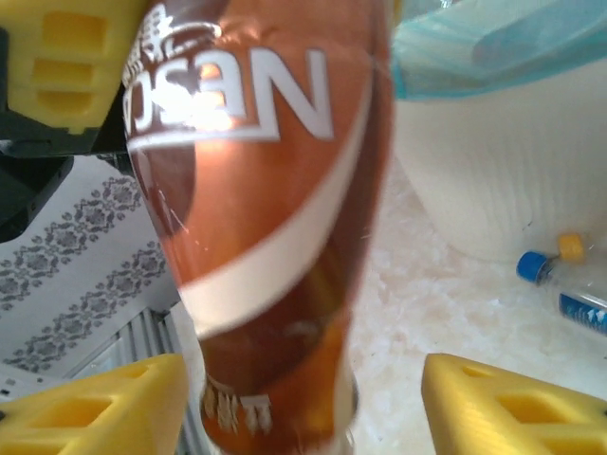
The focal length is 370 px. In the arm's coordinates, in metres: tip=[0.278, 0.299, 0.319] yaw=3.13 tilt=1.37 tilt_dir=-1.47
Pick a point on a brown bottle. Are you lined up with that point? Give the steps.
Brown bottle: at (266, 218)
Going straight down, the gripper lands at: (306, 372)
Gap right in the image ≈ 0.017 m (as if seen from straight overhead; perspective puts the point's pixel left of the landing spot)
Gap up in the image ≈ -0.003 m
Image right, in the arm's axes = (cos(yaw), sin(yaw)) = (cos(3.13), sin(3.13)) = (-1.000, 0.012)
Image up, in the arm's axes = (-sin(yaw), cos(yaw)) = (-0.012, -1.000)
Move = gap right * image right + gap up * image up = 0.017 * (-1.000, 0.012) + (-0.003) * (-0.012, -1.000) = (-0.017, 0.003) m
Target = tip + move = (0.278, 0.299) + (-0.017, 0.003) = (0.261, 0.302) m
Distance to move = sqrt((-0.017)^2 + 0.003^2) = 0.017 m
Lined up (within 0.02 m)? 0.017 < 0.02, so yes
